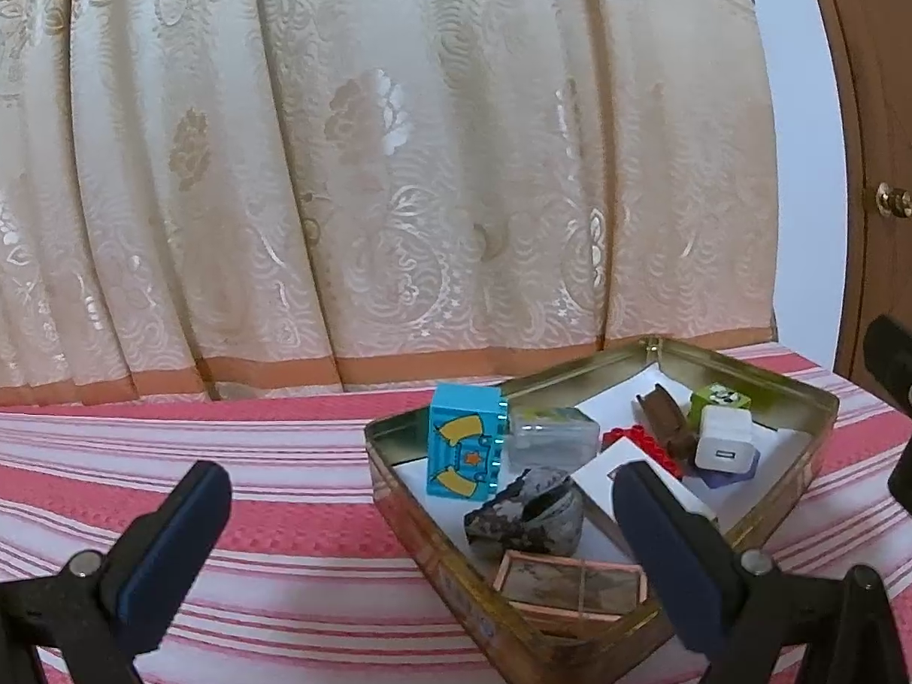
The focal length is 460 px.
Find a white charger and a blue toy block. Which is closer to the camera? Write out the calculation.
White charger: pixel (722, 439), depth ≈ 22.3 cm
Blue toy block: pixel (463, 451), depth ≈ 25.3 cm
Compare the depths: 22.3 < 25.3
Closer: white charger
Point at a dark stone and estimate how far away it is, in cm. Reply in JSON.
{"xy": [526, 514], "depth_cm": 20.3}
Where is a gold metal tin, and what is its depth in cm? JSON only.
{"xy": [583, 661], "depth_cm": 11.6}
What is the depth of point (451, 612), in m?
0.19
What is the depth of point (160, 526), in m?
0.07
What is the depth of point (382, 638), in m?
0.18
